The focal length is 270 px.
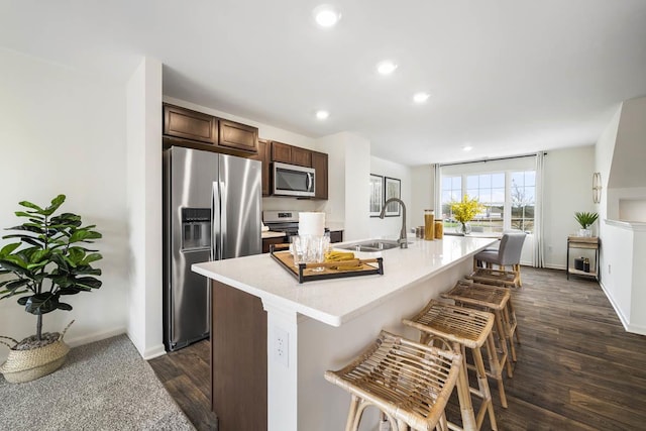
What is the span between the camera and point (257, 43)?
6.30 feet

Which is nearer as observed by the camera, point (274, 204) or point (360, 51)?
point (360, 51)

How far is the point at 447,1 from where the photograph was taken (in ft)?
4.98

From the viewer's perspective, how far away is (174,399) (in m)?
1.70

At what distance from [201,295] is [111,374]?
0.79 metres

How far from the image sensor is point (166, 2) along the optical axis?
154cm

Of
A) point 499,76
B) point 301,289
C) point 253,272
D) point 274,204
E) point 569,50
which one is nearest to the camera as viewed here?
point 301,289

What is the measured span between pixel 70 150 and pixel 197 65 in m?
1.33

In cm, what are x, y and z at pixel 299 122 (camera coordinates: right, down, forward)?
(-32, -126, 361)

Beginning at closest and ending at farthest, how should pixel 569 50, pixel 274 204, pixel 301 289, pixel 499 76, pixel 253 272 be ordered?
pixel 301 289 < pixel 253 272 < pixel 569 50 < pixel 499 76 < pixel 274 204

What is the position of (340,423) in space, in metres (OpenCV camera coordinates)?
(0.08, 0.92, 1.17)

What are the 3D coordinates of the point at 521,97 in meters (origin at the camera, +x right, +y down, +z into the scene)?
(2.08, -1.24, 2.79)

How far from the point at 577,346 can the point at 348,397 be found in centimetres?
242

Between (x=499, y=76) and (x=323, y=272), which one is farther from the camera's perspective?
(x=499, y=76)

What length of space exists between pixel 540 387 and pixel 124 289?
349 cm

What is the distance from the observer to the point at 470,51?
6.57ft

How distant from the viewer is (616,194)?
11.8ft

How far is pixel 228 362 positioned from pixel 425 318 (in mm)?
1054

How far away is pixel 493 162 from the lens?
237 inches

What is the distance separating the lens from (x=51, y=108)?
2.21 meters

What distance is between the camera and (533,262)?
5512mm

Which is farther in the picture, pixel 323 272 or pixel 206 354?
pixel 206 354

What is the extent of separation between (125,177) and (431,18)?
2850mm
